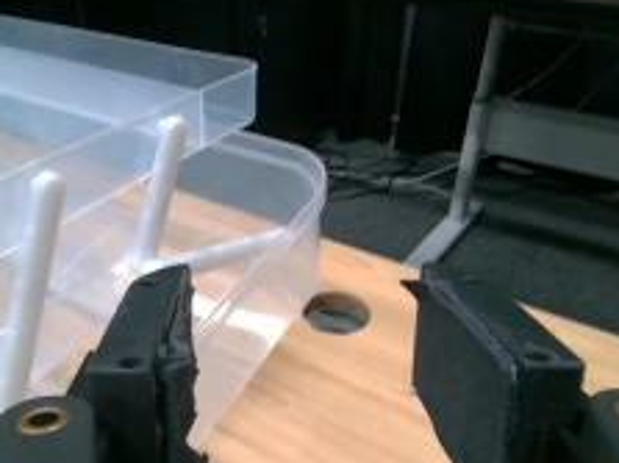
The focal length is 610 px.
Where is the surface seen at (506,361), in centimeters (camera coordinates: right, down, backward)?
(2.4, 1.6, -7.4)

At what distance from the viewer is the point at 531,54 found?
1.774m

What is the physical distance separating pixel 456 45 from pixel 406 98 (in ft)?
0.786

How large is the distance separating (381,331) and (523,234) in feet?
4.912

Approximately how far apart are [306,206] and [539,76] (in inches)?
65.13

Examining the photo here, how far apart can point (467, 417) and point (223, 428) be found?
0.283 metres

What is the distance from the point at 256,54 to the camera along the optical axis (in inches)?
65.68

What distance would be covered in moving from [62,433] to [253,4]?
1634 mm

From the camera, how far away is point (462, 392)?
8.6 centimetres

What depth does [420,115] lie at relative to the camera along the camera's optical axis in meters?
2.158

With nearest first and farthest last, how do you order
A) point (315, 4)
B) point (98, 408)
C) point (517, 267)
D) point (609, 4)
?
1. point (98, 408)
2. point (609, 4)
3. point (517, 267)
4. point (315, 4)

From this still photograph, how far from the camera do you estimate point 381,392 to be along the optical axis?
37.5cm

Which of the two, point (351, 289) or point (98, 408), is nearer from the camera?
point (98, 408)

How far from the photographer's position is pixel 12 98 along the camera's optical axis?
32.9 centimetres

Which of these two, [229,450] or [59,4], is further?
[59,4]

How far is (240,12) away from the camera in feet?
5.086

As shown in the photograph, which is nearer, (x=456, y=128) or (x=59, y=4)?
(x=59, y=4)

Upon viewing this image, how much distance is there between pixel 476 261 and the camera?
1685 mm

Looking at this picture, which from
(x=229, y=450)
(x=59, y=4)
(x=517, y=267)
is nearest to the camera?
(x=229, y=450)

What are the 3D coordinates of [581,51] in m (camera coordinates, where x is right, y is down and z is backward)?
(0.736, -0.489, -1.747)

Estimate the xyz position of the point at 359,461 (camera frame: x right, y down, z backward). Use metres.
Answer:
(0.027, 0.127, -0.329)

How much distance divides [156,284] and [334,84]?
2198 mm

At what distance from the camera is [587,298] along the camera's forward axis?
61.92 inches
